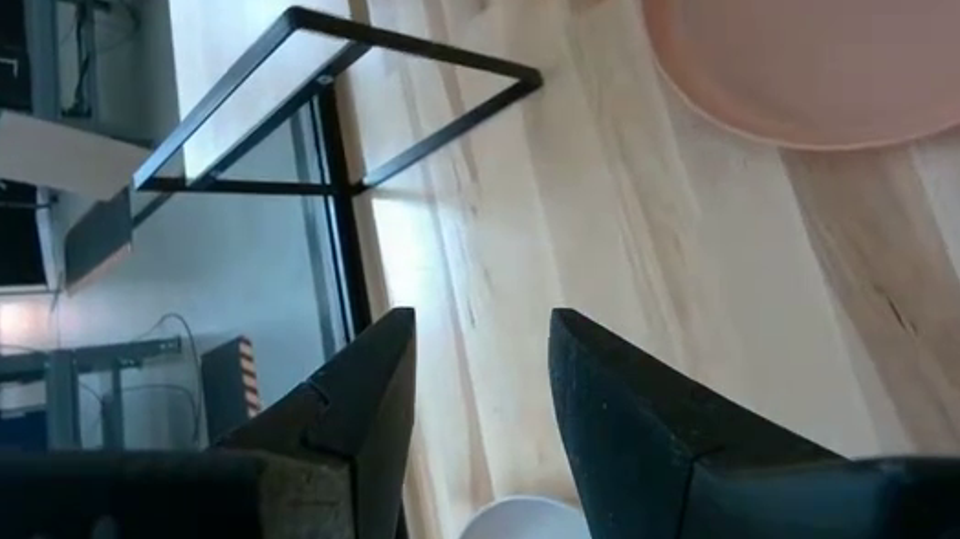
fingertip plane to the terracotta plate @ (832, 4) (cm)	18.1
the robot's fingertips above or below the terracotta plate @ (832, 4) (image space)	below
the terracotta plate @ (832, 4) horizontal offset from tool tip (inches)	right: 6.4
